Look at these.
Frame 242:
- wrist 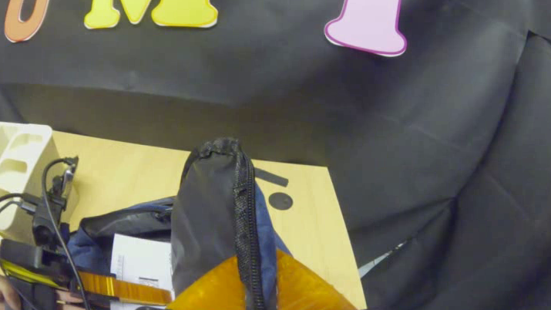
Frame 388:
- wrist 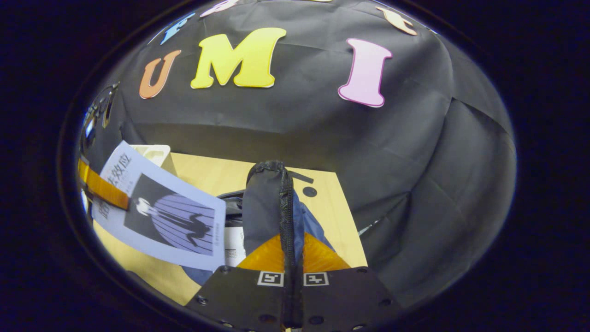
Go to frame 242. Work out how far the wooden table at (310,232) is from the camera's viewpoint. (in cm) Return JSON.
{"value_cm": 50.5}
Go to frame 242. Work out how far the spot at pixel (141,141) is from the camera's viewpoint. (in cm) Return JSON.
{"value_cm": 63.7}
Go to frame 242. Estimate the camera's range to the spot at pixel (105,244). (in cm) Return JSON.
{"value_cm": 32.8}
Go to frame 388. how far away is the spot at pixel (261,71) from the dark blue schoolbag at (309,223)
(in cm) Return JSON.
{"value_cm": 56.1}
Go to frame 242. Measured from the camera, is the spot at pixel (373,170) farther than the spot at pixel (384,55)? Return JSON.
{"value": true}
